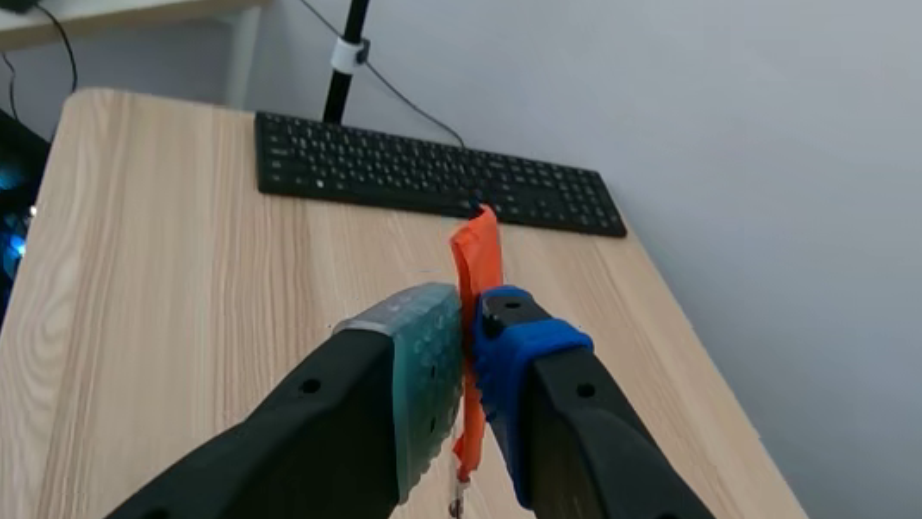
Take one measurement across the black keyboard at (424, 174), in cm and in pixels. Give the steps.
Real span: about 40.6 cm
Opposite edges: (258, 151), (612, 202)
Span in pixels = sqrt((612 - 258)^2 + (202 - 151)^2) = 358 px
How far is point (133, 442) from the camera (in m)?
0.40
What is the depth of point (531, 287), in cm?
66.7
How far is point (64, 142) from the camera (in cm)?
55.8
